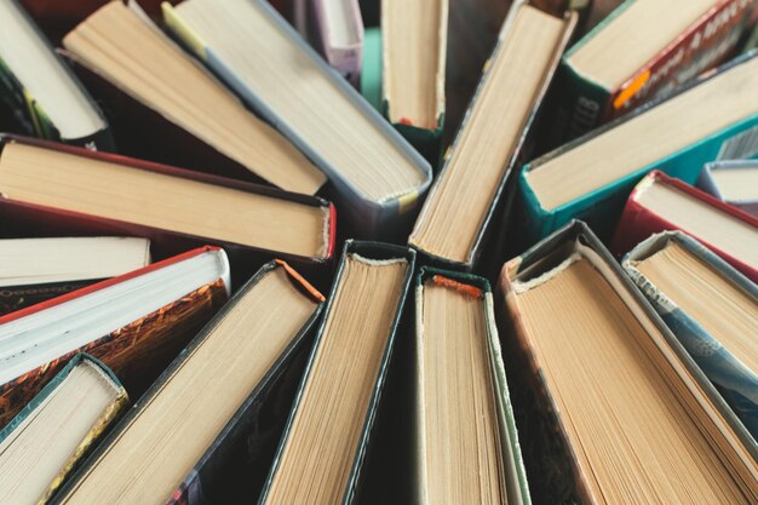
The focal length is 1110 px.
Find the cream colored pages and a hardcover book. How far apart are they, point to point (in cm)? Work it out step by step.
Cream colored pages: pixel (489, 137), depth ≈ 58.0 cm
Hardcover book: pixel (689, 219), depth ≈ 54.5 cm
Difference in the image plane ≈ 10.4 cm
Depth difference = 58.0 - 54.5 = 3.5 cm
Total distance = √(difference in the image plane² + depth difference²) = √(10.4² + 3.5²) = 11.0 cm
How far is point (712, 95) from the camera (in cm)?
59.4
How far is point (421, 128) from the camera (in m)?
0.584
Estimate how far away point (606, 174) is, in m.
0.569
